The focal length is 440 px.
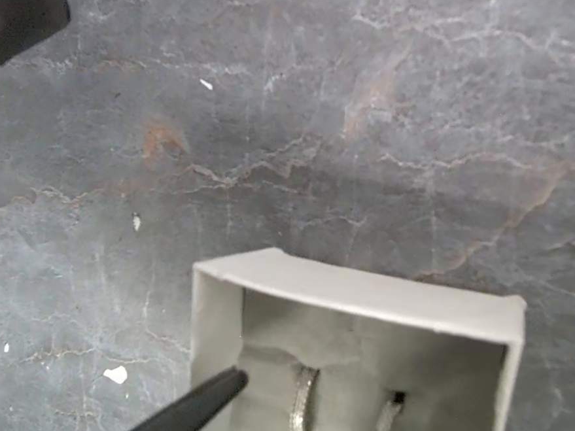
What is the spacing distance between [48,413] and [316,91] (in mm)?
166

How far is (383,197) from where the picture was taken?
0.386ft

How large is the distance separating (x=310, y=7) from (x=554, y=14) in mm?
65

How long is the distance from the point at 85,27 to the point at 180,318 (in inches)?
4.10

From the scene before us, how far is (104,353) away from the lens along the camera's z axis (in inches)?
7.07

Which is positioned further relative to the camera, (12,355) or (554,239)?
(12,355)

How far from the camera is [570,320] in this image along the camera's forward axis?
93 millimetres

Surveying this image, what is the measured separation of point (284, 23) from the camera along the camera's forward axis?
0.431ft

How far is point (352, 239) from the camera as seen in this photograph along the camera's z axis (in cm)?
12.3

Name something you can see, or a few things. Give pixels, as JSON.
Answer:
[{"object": "lidless grey box", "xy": [350, 291]}]

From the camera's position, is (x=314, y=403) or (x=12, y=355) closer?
(x=314, y=403)

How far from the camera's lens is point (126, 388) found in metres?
0.17

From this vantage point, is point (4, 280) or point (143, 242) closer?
point (143, 242)

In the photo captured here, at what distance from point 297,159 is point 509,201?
0.06m

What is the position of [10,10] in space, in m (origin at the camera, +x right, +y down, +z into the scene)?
(-0.062, -0.044, 0.115)

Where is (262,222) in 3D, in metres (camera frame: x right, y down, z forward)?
(-0.006, 0.002, 0.139)

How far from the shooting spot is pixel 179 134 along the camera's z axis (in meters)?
0.15

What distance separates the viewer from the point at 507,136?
0.10 metres
